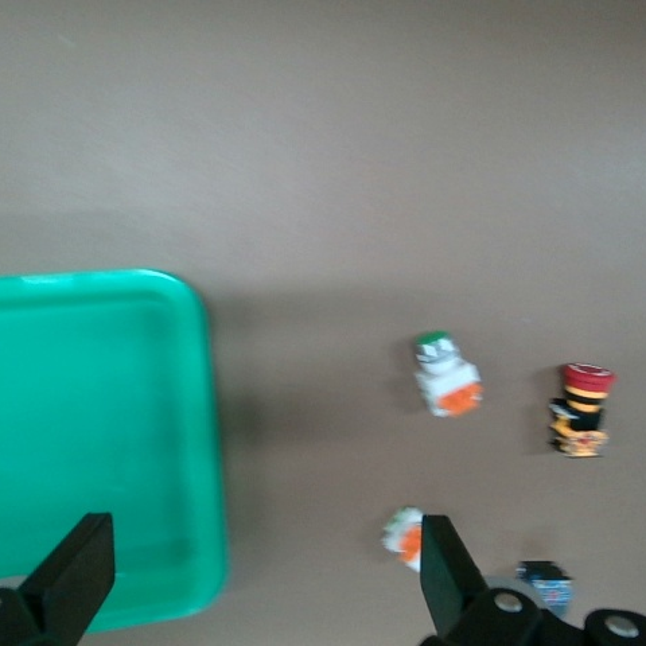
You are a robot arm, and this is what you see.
Based on this wrist cam shot, is the green tray @ <35, 403> left of where the TCP is now? (Y/N) Y
How far ahead of your fingertips is the green tray @ <35, 403>, counting only the way the gripper faces? 8.2 inches
